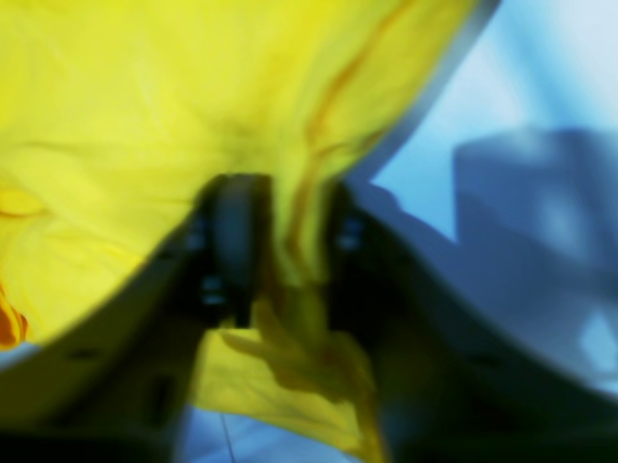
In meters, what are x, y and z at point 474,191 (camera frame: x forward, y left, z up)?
(0.097, -0.044, 0.011)

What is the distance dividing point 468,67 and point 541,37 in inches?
0.59

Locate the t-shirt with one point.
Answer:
(96,128)

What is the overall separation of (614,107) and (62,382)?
11.7cm

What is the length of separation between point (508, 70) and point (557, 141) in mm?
20

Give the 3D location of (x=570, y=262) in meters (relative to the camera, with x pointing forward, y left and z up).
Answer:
(0.094, -0.066, -0.008)

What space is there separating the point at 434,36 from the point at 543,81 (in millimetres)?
27

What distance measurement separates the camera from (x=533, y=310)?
102mm

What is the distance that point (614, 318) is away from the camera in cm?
9.5

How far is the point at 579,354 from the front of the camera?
10.1 cm

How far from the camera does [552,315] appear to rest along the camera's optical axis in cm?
10.0

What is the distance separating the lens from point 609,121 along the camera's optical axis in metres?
0.082

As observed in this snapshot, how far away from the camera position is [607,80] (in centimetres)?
7.9

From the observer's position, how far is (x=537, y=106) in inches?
3.37

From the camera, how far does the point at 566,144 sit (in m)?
0.086
